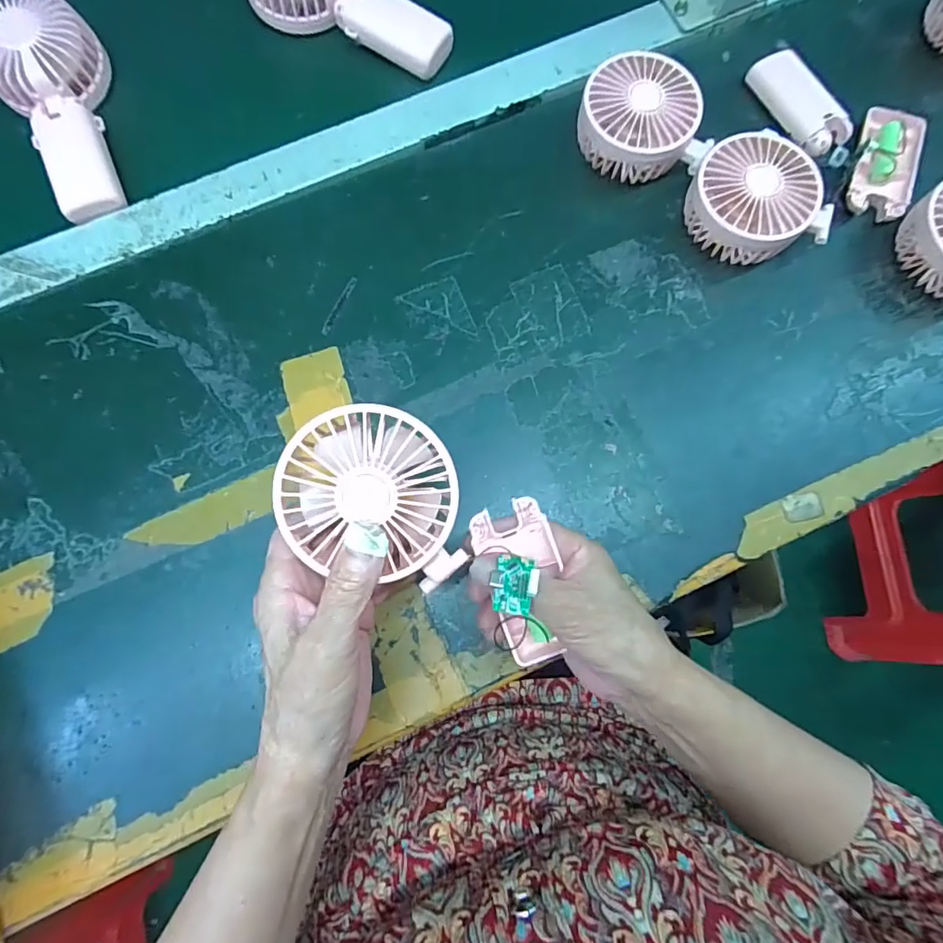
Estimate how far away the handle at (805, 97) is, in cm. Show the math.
Opposite edges: (761, 58), (838, 146)
Actual span ≈ 9.4 cm
Apparent span = sqrt((838 - 761)^2 + (146 - 58)^2) = 117 px
Focal length ≈ 520 px
Distance = focal length * actual span / apparent span = 520 * 9.4 / 117 = 41.8 cm
